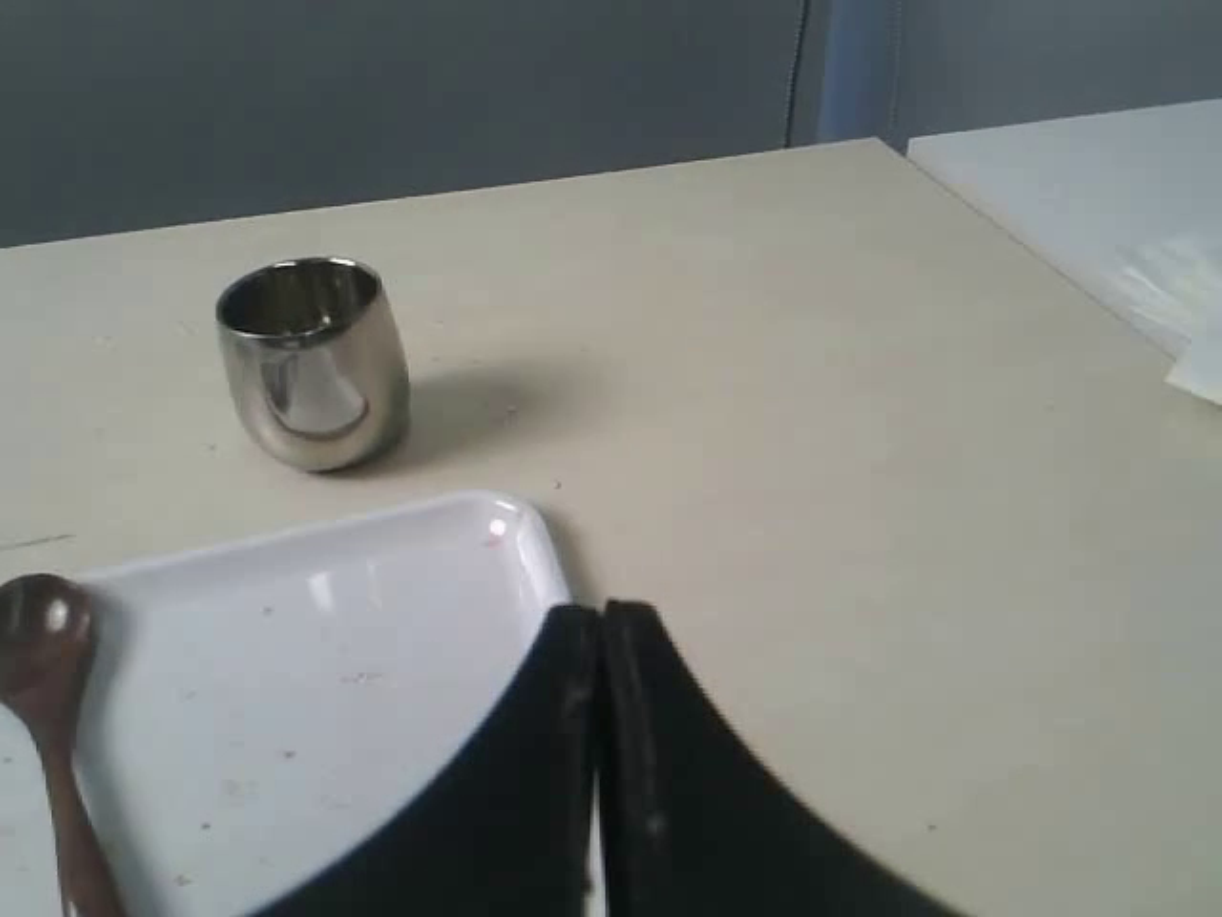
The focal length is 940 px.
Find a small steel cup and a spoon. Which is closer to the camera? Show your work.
Small steel cup: at (316, 367), depth ≈ 37.0 cm
Spoon: at (48, 640), depth ≈ 32.8 cm
Comparison: 32.8 < 37.0
Closer: spoon
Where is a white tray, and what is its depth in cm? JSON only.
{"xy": [291, 679], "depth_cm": 32.3}
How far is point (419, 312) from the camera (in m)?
0.517
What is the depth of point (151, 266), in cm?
57.2
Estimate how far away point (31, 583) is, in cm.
34.2
